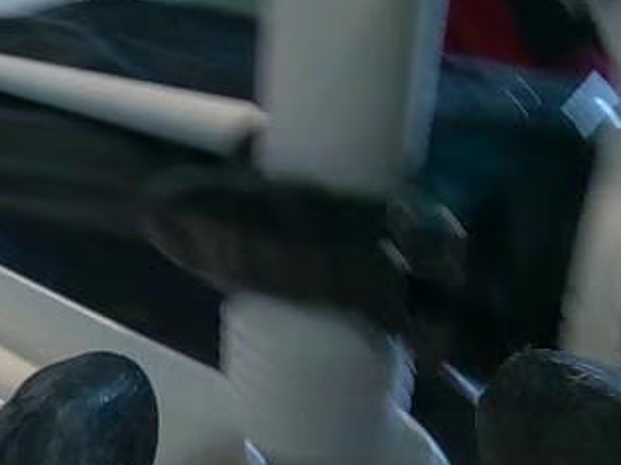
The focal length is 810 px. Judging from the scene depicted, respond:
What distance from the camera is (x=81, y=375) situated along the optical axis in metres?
0.09

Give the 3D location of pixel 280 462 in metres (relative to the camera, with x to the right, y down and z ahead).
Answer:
(-0.008, 0.063, 0.216)

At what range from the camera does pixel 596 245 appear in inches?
6.04

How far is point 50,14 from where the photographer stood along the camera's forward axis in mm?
814

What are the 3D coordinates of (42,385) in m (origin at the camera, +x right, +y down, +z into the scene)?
(-0.028, 0.016, 0.080)

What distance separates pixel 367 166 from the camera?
0.559 ft

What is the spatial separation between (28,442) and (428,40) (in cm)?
12.1

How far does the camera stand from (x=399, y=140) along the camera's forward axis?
0.556 feet

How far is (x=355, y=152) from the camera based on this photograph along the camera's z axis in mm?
170

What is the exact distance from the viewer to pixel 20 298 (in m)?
0.30

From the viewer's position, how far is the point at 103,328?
0.27m

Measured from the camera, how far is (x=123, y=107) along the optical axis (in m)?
0.53

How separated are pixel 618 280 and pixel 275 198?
70 millimetres

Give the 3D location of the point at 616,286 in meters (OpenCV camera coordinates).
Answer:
(0.055, 0.010, 0.151)
